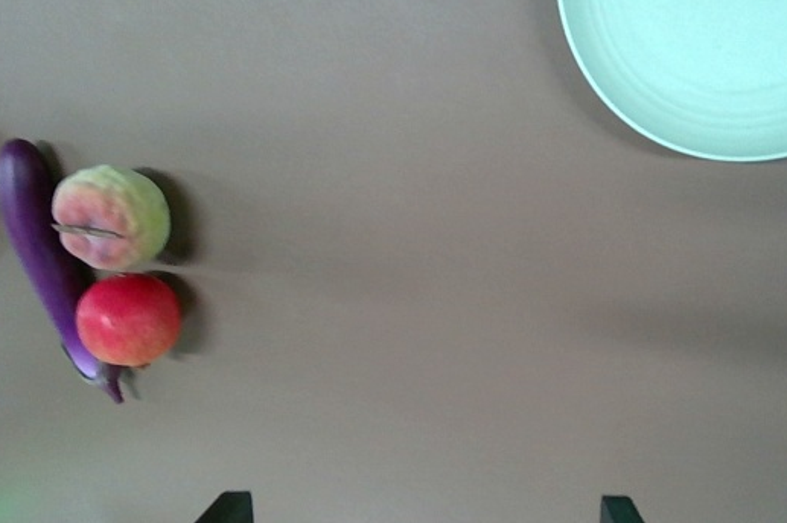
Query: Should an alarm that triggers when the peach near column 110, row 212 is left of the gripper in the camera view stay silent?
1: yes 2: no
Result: 2: no
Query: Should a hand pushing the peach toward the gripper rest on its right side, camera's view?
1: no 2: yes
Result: 1: no
